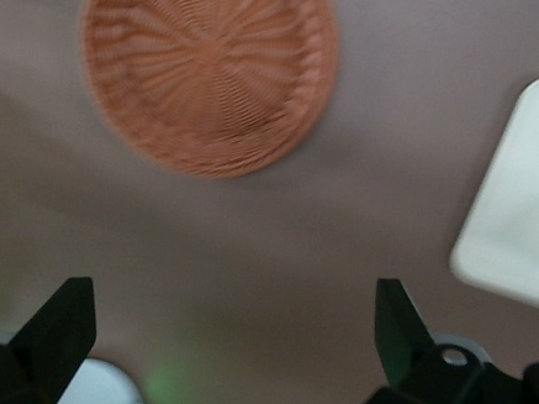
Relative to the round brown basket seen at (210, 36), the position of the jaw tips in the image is lower.
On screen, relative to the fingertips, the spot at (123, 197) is higher.
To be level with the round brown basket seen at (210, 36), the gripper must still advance 42.9 cm.
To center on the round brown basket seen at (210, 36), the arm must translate left.
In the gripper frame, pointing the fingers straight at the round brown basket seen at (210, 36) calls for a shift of 6.2 cm to the left and 9.7 cm up.
